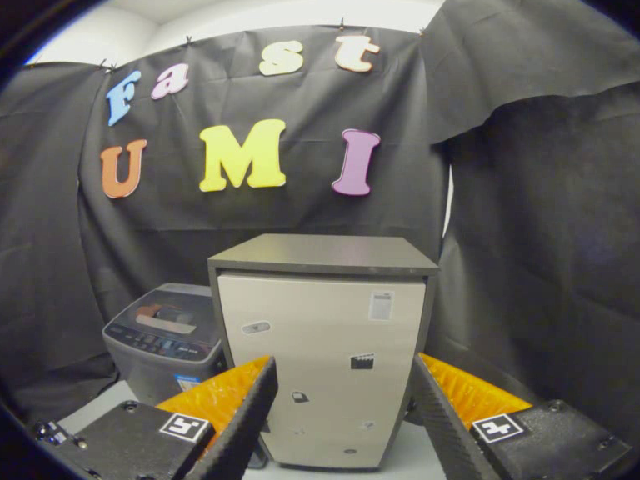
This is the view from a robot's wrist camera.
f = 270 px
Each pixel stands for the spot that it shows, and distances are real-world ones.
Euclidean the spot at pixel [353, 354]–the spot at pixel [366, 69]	118.5 centimeters
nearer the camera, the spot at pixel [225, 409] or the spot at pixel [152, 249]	the spot at pixel [225, 409]
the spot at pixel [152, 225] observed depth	105.6 centimeters
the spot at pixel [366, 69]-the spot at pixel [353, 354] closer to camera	the spot at pixel [353, 354]
